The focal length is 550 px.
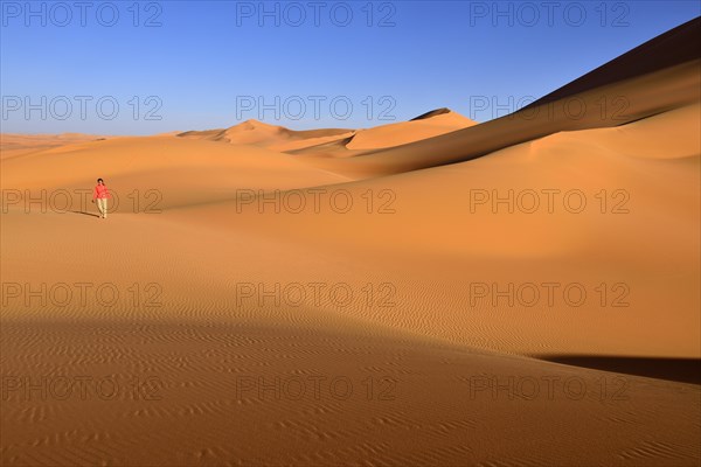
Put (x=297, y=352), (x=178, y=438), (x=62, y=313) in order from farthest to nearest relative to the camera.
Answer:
1. (x=62, y=313)
2. (x=297, y=352)
3. (x=178, y=438)

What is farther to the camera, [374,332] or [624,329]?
[624,329]

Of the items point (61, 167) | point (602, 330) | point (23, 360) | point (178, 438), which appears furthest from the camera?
point (61, 167)

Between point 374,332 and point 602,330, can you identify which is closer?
point 374,332

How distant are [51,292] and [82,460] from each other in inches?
217

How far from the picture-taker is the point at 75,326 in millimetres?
6020

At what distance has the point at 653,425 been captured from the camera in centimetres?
396

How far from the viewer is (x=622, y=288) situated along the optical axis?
11.9 metres

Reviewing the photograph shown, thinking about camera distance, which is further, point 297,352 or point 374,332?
point 374,332

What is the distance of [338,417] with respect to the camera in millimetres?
3838

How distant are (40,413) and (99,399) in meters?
0.38

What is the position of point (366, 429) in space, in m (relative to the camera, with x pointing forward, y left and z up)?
(3.66, -0.11, -1.30)

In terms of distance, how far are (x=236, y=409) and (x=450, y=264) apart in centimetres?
988

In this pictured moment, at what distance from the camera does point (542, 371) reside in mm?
5434

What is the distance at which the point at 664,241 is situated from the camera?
1537 centimetres

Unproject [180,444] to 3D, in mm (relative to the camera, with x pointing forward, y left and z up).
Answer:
(3291, 1019, -1264)

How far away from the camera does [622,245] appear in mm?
15094

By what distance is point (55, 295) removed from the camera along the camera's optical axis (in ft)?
25.1

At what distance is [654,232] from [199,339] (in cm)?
1472

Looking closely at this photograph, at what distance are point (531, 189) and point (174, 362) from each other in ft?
53.1

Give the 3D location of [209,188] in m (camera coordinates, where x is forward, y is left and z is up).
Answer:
(25.80, 6.61, 2.11)

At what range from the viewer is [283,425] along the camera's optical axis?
12.0 feet

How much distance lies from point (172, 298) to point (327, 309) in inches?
92.4
